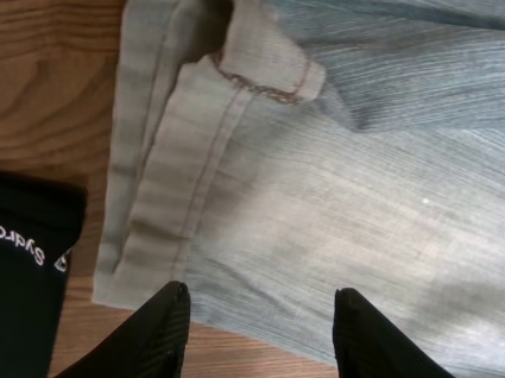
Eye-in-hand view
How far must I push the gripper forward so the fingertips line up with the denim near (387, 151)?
11.0cm
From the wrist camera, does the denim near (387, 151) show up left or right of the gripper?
Right
